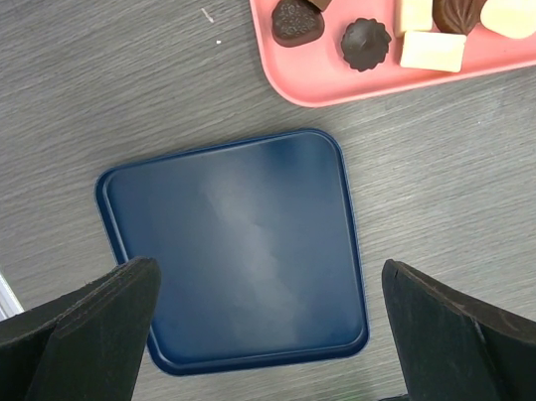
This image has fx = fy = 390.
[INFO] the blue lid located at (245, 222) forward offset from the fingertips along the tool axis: 10.6 cm
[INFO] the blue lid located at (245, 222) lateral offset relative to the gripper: Left by 2.1 cm
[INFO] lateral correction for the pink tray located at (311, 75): Right
